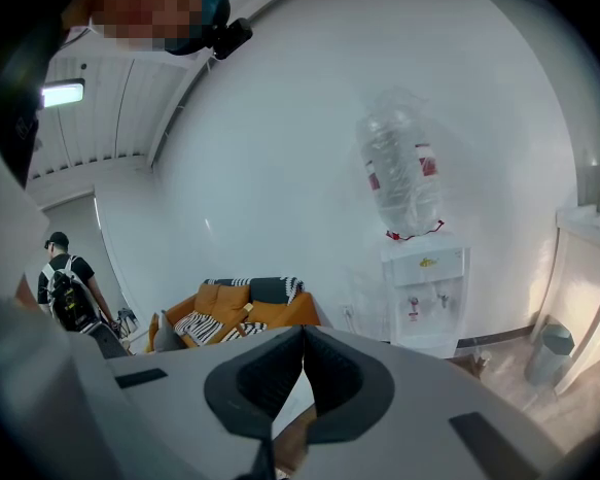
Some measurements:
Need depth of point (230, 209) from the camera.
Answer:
Around 49.2 inches
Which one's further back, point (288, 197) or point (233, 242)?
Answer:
Point (233, 242)
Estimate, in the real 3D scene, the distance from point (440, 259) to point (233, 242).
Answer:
Around 56.1 inches
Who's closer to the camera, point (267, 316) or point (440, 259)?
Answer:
Point (440, 259)
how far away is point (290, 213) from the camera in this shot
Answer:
Around 37.8 inches
